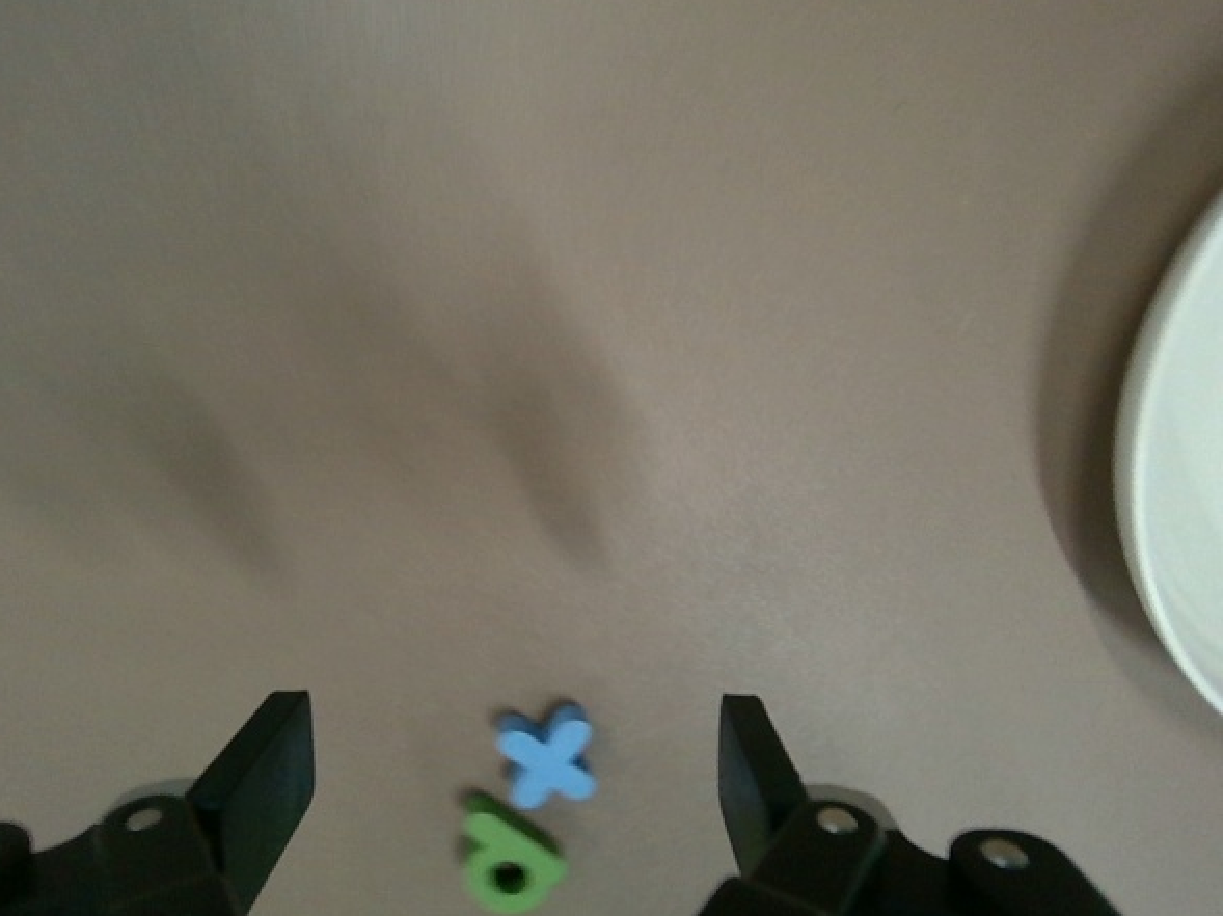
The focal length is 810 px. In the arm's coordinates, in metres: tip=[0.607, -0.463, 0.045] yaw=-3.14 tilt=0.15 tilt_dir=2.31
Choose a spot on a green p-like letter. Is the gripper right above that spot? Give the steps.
Green p-like letter: at (513, 863)
Where the gripper would land: (507, 645)
Error right in the picture: about 0.000 m
Error up in the picture: about -0.066 m
Picture right, in the arm's axes = (cos(yaw), sin(yaw)) = (cos(-3.14), sin(-3.14)) = (-1.000, -0.002)
Picture up, in the arm's axes = (-sin(yaw), cos(yaw)) = (0.002, -1.000)
Move = error right * picture right + error up * picture up = 0.000 * (-1.000, -0.002) + (-0.066) * (0.002, -1.000) = (0.000, 0.066) m
Goal = tip + move = (0.607, -0.463) + (0.000, 0.066) = (0.607, -0.397) m
Distance to move = sqrt(0.000^2 + 0.066^2) = 0.066 m
Lined up (within 0.02 m)? 0.066 >= 0.02, so no
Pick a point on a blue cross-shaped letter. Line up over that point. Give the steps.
Blue cross-shaped letter: at (547, 759)
Where the gripper would land: (507, 645)
Error right in the picture: about 0.009 m
Error up in the picture: about -0.030 m
Picture right, in the arm's axes = (cos(yaw), sin(yaw)) = (cos(-3.14), sin(-3.14)) = (-1.000, -0.002)
Picture up, in the arm's axes = (-sin(yaw), cos(yaw)) = (0.002, -1.000)
Move = error right * picture right + error up * picture up = 0.009 * (-1.000, -0.002) + (-0.030) * (0.002, -1.000) = (-0.009, 0.030) m
Goal = tip + move = (0.607, -0.463) + (-0.009, 0.030) = (0.598, -0.433) m
Distance to move = sqrt((-0.009)^2 + 0.030^2) = 0.031 m
Lined up already (within 0.02 m)? 0.031 >= 0.02, so no
